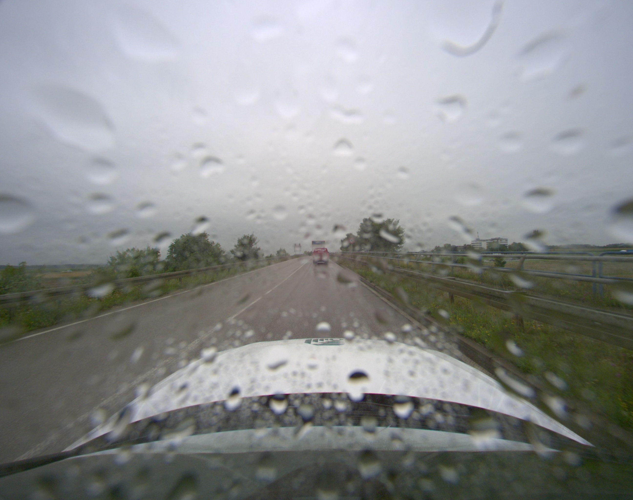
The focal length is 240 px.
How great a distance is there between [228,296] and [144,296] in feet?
10.2

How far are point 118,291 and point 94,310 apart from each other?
2.33 metres

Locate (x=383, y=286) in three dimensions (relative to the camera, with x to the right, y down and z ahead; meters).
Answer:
(2.37, 1.42, 8.96)

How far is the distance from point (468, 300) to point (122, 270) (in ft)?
61.2

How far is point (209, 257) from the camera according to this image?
20.8m

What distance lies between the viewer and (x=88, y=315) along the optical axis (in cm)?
623

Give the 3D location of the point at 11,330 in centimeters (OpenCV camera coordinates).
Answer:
(-653, 170, 500)

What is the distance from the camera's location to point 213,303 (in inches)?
287

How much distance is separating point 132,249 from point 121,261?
2.01 meters

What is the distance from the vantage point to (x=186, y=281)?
1152 cm

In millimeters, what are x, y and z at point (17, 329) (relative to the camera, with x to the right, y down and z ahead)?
(-6574, 1726, 5126)

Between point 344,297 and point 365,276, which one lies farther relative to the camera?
point 365,276

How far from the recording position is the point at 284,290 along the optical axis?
368 inches

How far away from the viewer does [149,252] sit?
17.2 metres

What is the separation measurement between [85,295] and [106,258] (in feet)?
37.4

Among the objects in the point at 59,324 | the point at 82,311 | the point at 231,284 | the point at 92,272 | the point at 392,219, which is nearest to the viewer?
the point at 59,324

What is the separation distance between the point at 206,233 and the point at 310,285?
53.0 ft

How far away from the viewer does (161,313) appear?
611cm

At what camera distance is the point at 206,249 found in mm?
21883

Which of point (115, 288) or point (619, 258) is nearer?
point (619, 258)

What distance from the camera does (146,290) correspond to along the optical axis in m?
9.07

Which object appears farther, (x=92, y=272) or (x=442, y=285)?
(x=92, y=272)

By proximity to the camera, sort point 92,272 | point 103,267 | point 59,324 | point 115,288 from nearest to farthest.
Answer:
point 59,324, point 115,288, point 92,272, point 103,267
